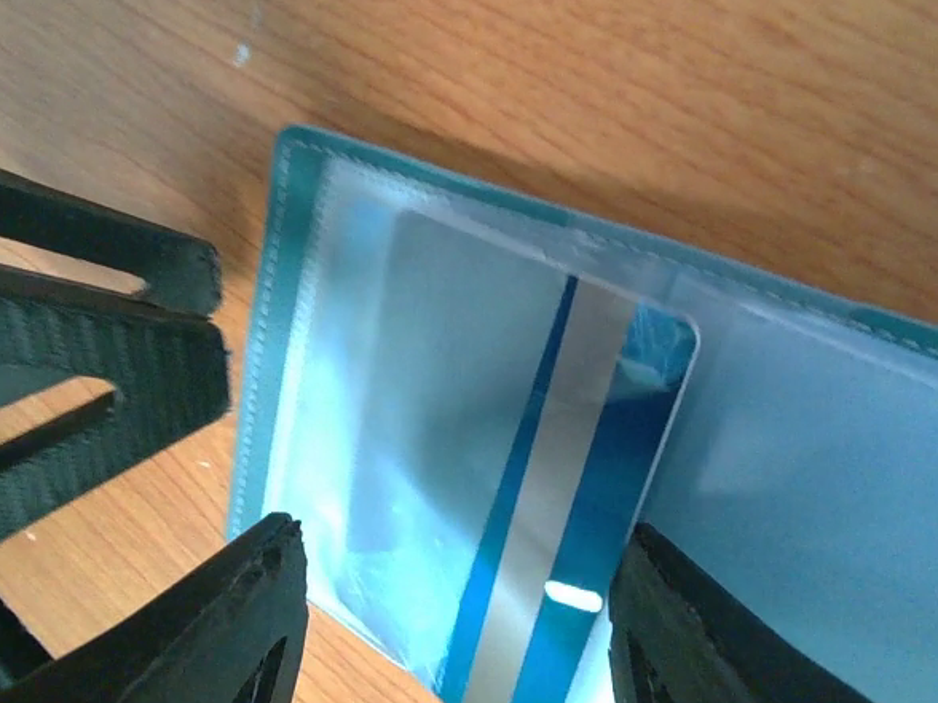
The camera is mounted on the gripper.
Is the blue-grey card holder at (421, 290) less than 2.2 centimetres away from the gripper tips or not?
No
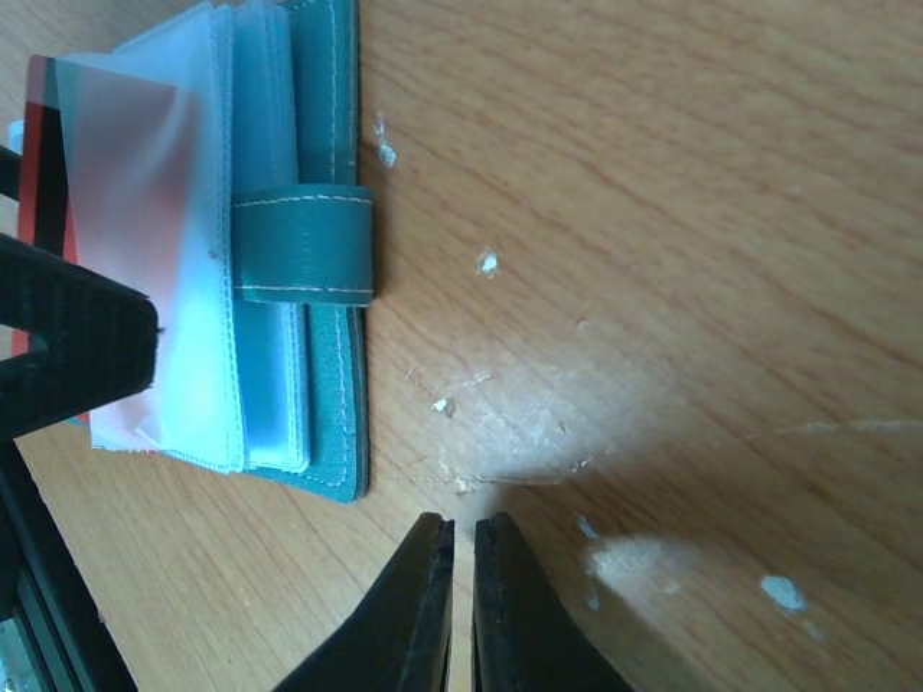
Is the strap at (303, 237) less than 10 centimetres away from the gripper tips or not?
Yes
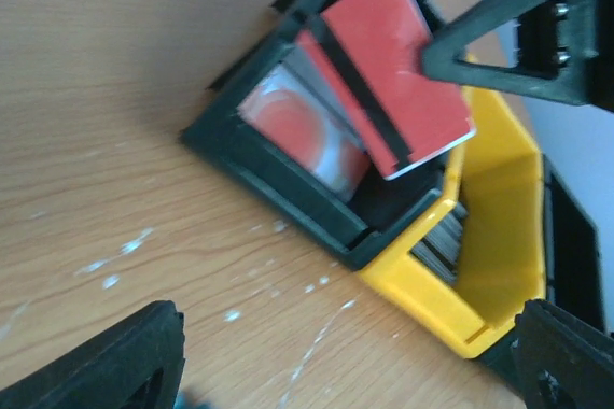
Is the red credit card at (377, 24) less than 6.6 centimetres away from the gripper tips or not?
No
